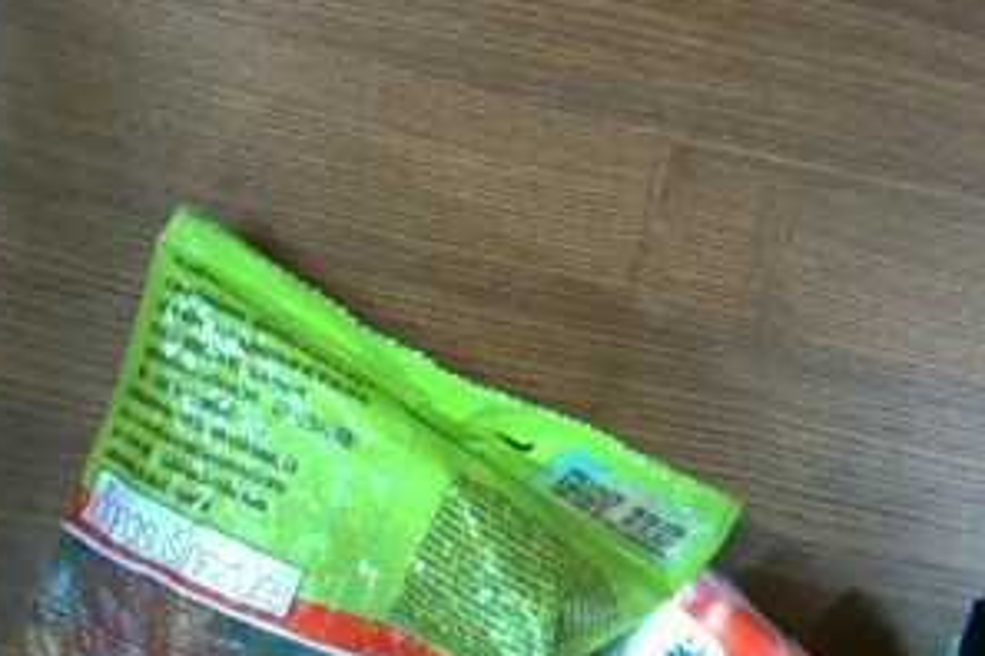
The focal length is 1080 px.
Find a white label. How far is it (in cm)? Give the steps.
Pixel: (177, 541)
Opposite edges: (91, 499), (295, 602)
Apparent size = sqrt((295 - 91)**2 + (602 - 499)**2) = 229 px
Physical size ~ 4.9 cm
Distance from the camera = focal length * physical size / apparent size = 1080 * 4.9 / 229 = 23.1 cm
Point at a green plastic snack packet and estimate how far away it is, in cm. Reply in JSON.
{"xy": [369, 538], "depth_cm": 22.2}
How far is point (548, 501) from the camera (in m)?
0.232
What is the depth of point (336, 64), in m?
0.264
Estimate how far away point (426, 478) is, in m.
0.222
